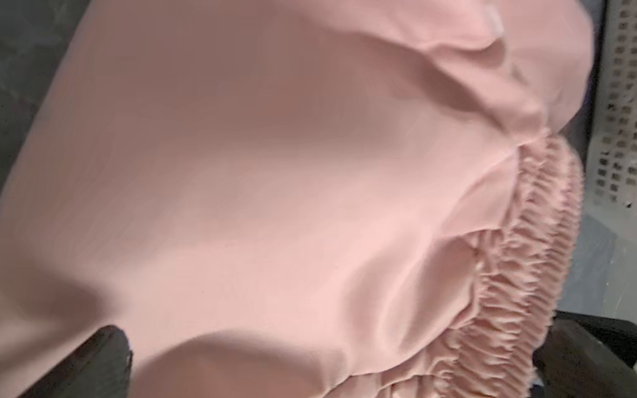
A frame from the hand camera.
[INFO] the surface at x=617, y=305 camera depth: 0.66 metres
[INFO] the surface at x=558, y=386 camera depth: 0.10 metres
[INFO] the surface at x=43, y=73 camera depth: 0.12 metres
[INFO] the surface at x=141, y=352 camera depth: 0.16 metres
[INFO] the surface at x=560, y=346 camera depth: 0.09 metres
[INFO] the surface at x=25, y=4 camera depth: 0.11 metres
